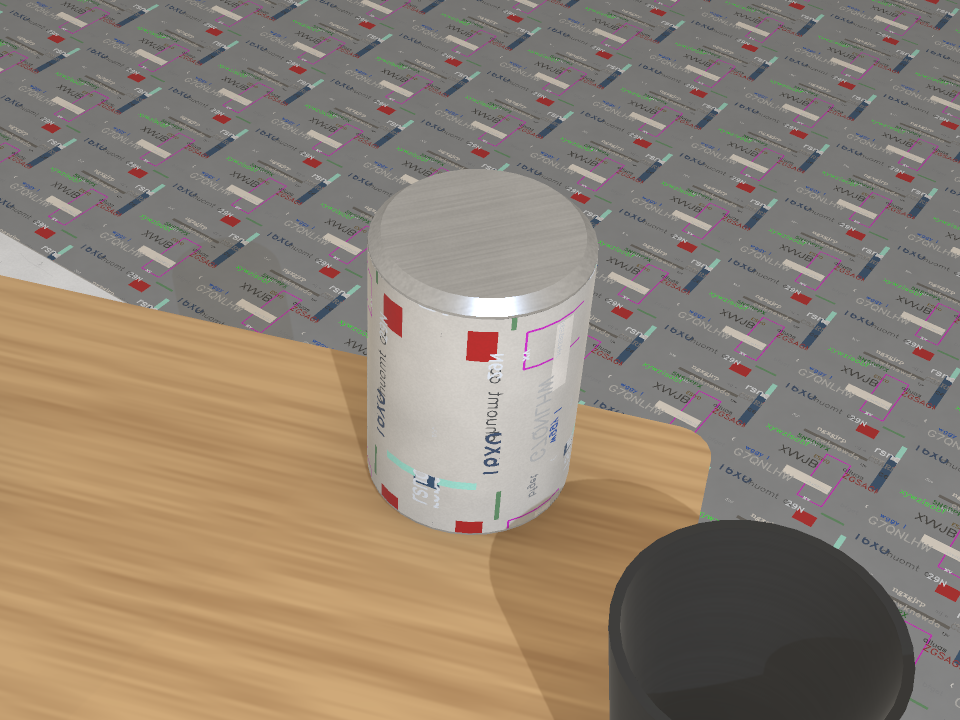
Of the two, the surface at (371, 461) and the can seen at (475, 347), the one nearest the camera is the can seen at (475, 347).
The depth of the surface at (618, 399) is 1.89 metres.
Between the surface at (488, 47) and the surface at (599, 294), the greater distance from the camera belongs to the surface at (488, 47).
